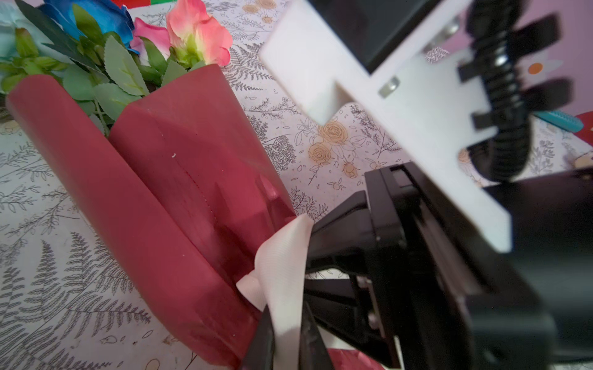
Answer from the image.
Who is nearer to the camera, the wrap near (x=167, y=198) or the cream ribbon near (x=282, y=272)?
the cream ribbon
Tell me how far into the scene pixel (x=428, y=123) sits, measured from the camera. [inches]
2.6 inches
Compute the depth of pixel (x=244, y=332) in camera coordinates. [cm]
11.6 centimetres
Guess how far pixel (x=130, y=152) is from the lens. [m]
0.152 metres
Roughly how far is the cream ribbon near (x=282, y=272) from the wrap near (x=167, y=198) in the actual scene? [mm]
103 millimetres
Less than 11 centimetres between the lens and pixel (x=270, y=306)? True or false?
true
